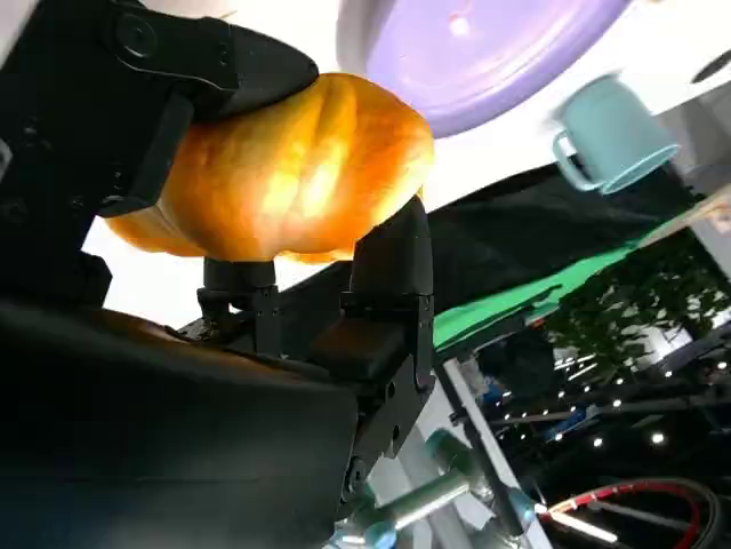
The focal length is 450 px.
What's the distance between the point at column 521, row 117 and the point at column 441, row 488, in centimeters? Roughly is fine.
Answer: Just about 116 centimeters.
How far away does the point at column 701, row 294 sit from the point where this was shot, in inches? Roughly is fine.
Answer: 131 inches, roughly.
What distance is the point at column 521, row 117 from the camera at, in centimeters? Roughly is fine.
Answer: I'd say 43 centimeters.
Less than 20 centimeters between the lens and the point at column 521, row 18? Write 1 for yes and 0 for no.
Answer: 0
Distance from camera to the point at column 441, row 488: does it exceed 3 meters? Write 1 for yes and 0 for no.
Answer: 0
